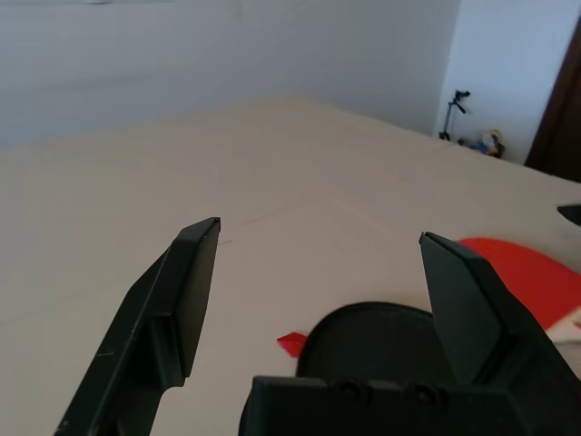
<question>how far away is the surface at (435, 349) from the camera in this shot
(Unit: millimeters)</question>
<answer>The camera is 324 mm from the surface at (435, 349).</answer>
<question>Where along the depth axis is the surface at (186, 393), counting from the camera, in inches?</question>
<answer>Looks like 11.9 in.</answer>
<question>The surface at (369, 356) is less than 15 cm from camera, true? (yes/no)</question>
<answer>no</answer>
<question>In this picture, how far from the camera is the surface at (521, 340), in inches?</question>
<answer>Roughly 3.0 in.</answer>
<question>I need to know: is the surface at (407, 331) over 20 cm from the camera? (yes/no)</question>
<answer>yes</answer>
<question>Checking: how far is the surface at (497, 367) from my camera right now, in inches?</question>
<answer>I'd say 3.2 in.</answer>
